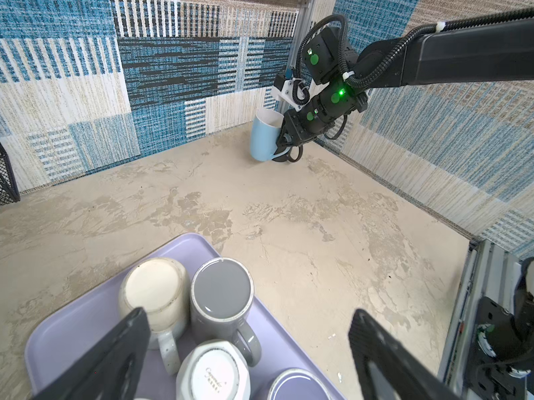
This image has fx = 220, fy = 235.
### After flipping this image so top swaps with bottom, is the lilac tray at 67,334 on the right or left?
left

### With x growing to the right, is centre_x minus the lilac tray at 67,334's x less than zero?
no

